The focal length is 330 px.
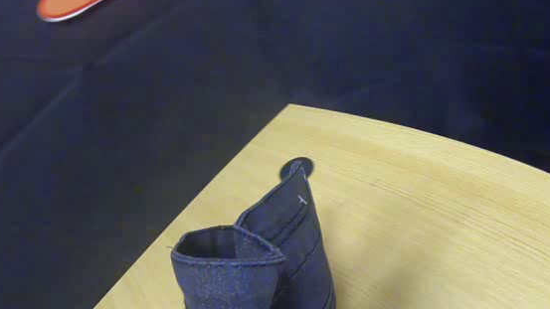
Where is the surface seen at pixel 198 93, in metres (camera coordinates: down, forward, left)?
(-0.113, 0.492, 0.117)

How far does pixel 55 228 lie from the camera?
13.76 inches

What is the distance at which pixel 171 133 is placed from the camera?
1.527ft

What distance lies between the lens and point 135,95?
1.429 ft

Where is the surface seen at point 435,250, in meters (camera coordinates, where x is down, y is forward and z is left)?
(0.076, 0.216, -0.128)

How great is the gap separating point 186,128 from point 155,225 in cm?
17.4

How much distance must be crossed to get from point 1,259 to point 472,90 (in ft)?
3.071

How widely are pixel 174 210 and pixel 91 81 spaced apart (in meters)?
0.254

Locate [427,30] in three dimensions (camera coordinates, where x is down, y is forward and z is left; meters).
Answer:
(-0.308, 0.559, -0.314)

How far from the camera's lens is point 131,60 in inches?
16.65

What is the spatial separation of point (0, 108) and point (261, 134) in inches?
14.91

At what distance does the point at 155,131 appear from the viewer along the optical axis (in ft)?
1.480

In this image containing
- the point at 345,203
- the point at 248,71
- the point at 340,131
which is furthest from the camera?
the point at 248,71

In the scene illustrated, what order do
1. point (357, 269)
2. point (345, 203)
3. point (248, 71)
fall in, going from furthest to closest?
1. point (248, 71)
2. point (345, 203)
3. point (357, 269)

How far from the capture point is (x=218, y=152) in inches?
20.00

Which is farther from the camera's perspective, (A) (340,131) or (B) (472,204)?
(A) (340,131)

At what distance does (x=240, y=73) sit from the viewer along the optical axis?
533 mm

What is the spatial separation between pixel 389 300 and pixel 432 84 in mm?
594

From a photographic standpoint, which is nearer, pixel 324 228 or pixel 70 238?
pixel 324 228

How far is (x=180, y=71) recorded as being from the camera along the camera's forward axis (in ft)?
1.550

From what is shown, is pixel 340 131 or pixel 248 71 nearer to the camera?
pixel 340 131

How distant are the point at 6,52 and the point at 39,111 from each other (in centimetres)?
11.9

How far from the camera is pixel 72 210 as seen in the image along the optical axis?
367mm
